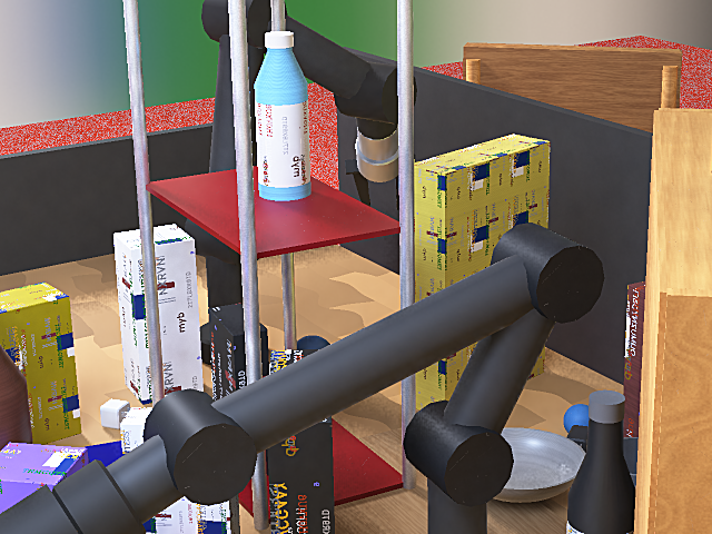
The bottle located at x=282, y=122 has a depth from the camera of 153 centimeters.
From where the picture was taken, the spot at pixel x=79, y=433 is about 171 centimeters away.
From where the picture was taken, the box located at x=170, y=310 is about 176 centimeters away.
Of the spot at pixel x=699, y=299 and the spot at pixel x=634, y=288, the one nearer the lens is the spot at pixel x=699, y=299.
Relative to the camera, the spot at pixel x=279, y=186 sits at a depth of 156 centimeters.
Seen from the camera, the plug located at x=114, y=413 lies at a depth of 171 centimeters.
